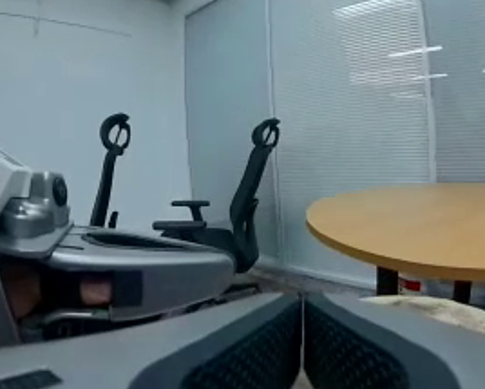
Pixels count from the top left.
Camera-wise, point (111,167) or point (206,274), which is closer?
point (206,274)

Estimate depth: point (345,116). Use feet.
4.8 ft

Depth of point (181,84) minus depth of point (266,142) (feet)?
3.8 ft

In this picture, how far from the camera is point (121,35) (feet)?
7.2 ft

